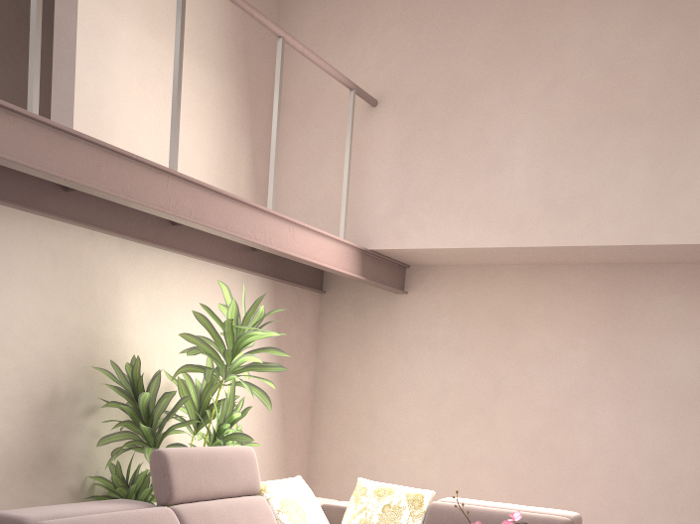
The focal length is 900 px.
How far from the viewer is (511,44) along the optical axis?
6.05 metres

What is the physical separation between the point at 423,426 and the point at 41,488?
9.88 ft

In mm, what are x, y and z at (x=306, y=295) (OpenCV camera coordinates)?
(-331, 255, 6972)

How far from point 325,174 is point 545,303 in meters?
1.75

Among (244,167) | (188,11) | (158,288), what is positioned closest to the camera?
(158,288)

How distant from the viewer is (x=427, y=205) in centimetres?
613

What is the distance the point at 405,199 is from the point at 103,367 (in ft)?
7.64

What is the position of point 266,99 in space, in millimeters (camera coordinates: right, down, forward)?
(-583, -1082, 6712)

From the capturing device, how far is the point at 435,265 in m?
6.77

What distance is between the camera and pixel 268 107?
673 cm

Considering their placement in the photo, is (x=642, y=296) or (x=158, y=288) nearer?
(x=158, y=288)

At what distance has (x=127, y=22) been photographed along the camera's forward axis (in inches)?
214

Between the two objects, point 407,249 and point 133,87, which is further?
point 407,249

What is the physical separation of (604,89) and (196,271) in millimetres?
2651

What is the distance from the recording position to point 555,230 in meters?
5.72

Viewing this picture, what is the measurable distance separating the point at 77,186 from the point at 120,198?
241mm

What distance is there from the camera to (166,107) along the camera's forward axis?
5.71 meters

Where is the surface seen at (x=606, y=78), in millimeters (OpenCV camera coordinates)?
(1493, -1023, 5741)

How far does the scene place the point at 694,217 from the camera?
211 inches

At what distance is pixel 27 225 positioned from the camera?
14.9 ft

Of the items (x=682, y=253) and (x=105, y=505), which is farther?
(x=682, y=253)

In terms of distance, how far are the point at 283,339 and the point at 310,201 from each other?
988mm

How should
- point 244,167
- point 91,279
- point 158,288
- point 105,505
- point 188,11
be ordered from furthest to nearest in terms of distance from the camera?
point 244,167, point 188,11, point 158,288, point 91,279, point 105,505
